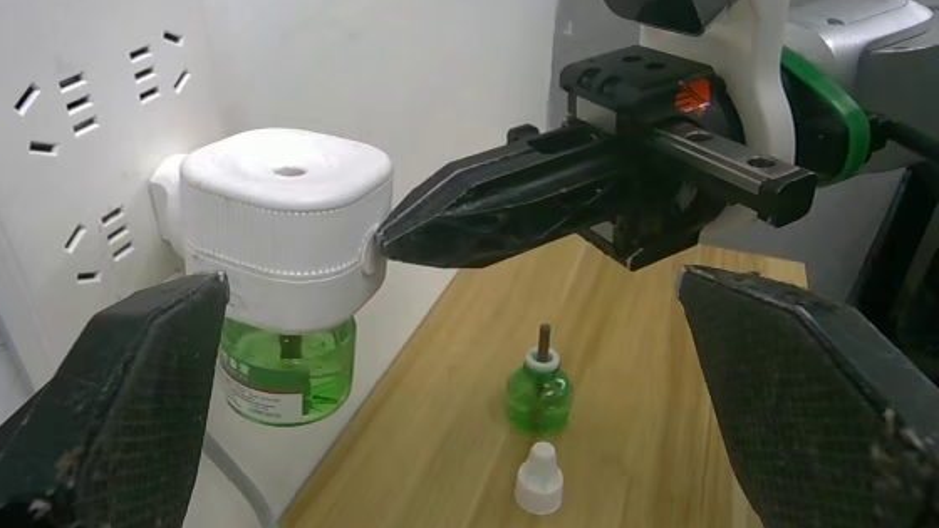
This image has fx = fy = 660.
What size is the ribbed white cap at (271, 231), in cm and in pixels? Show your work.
True size ≈ 5.5 cm
Endpoints: (181, 231), (373, 231)
Apparent size = 373 - 181 = 192 px
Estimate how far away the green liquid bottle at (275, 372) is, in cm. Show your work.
True size ≈ 3.8 cm
Endpoints: (225, 373), (353, 371)
Apparent size = sqrt((353 - 225)^2 + (373 - 371)^2) = 128 px
Distance from the camera = focal length * true size / apparent size = 660 * 3.8 / 128 = 19.6 cm
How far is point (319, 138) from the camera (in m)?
0.199
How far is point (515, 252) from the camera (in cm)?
18.3
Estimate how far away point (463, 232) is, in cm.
17.5
